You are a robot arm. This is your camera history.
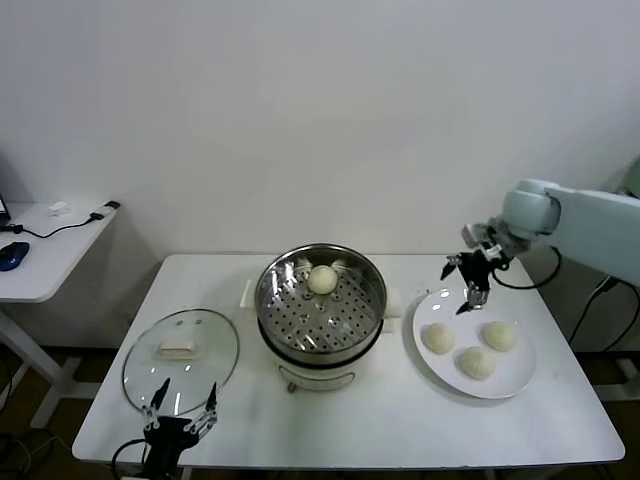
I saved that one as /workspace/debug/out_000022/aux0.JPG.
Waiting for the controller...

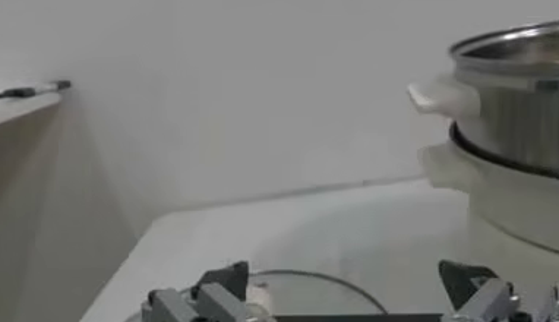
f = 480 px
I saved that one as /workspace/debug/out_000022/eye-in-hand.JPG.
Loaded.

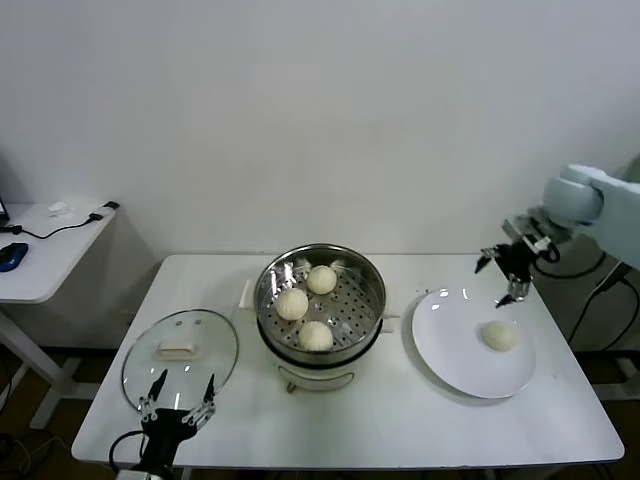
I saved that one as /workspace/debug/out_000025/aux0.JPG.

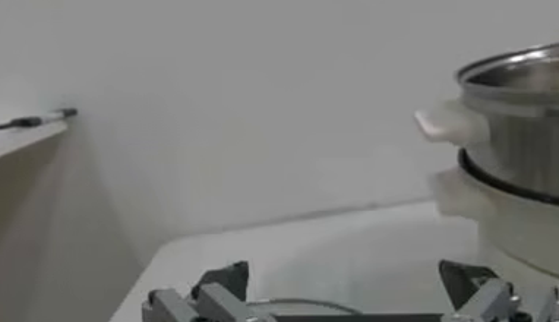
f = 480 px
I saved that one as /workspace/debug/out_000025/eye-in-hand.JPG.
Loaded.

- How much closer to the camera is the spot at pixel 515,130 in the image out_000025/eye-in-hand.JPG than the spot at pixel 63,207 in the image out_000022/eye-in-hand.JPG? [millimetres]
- 476 mm.
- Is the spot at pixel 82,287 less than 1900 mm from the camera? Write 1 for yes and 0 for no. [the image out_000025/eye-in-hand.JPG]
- 1
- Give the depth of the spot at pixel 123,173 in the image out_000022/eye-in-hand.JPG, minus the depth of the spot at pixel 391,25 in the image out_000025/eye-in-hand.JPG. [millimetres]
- 103 mm.
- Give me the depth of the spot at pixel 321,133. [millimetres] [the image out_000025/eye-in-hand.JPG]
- 698 mm.
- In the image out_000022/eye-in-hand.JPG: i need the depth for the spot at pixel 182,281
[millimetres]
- 546 mm.
